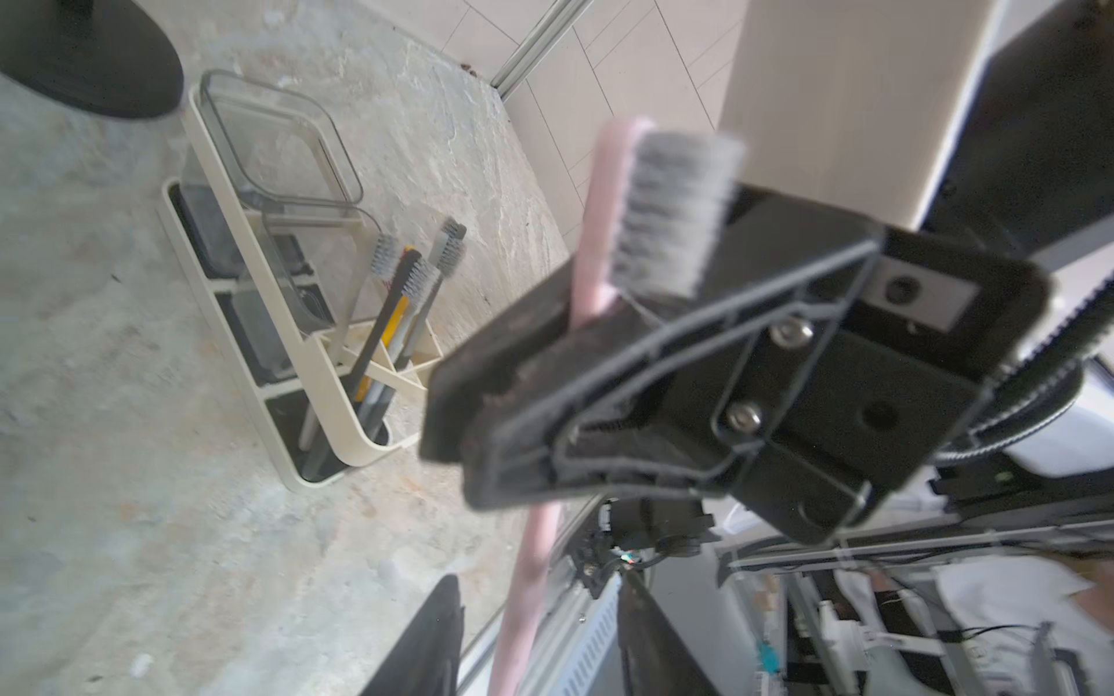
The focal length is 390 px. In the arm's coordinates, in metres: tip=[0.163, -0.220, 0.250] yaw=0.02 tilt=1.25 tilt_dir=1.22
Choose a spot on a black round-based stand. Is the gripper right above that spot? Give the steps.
Black round-based stand: pixel (90, 60)
Spot straight below the gripper: (237, 630)
Gap right in the image ≈ -0.207 m
Gap up in the image ≈ 0.293 m
Image right, in the arm's axes = (cos(yaw), sin(yaw)) = (cos(0.02), sin(0.02)) = (1.000, 0.020)
Image up, in the arm's axes = (-sin(yaw), cos(yaw)) = (-0.020, 1.000)
Move = gap right × image right + gap up × image up = -0.207 × (1.000, 0.020) + 0.293 × (-0.020, 1.000) = (-0.213, 0.289) m
New position = tip + move = (0.163, -0.220) + (-0.213, 0.289) = (-0.050, 0.069) m
Length of the move = √((-0.213)² + 0.289²) = 0.359 m
Lined up (within 0.02 m)? 0.359 ≥ 0.02, so no
